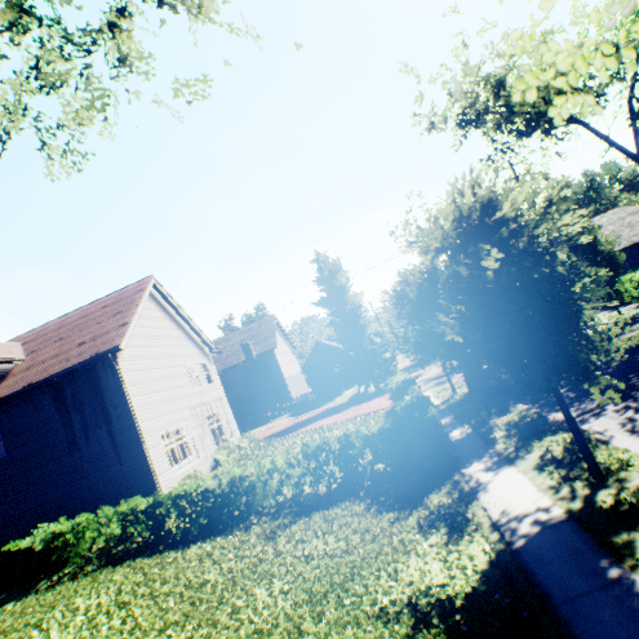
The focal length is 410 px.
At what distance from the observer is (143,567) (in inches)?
456

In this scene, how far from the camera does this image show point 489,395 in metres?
17.0

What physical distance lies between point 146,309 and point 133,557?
13001 millimetres

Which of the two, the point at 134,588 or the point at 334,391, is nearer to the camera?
the point at 134,588

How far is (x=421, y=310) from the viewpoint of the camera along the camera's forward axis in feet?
50.6

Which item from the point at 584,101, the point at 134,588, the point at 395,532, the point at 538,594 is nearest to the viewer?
the point at 584,101

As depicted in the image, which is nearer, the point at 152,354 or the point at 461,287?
the point at 461,287

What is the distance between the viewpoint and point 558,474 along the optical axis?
342 inches

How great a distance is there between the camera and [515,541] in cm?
710

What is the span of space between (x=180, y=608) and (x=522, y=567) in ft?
21.7

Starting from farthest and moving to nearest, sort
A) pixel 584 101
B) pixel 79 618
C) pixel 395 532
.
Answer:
pixel 79 618 > pixel 395 532 > pixel 584 101

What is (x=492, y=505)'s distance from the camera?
28.4 feet

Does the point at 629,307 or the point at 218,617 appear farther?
the point at 629,307

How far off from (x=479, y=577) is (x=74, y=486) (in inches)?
698

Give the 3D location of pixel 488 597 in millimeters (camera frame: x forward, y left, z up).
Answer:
(5981, -2405, -3925)

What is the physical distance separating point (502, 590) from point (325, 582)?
10.8 feet

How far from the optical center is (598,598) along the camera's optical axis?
5.21m

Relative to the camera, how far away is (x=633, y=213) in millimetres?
43811

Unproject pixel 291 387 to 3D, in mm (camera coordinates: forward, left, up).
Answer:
(46432, 3118, -7528)

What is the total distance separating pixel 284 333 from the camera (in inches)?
2132

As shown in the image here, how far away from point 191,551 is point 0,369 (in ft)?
50.7

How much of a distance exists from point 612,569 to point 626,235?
47.1 meters

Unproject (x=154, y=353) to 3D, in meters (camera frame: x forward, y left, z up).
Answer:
(21.54, 8.47, -1.68)
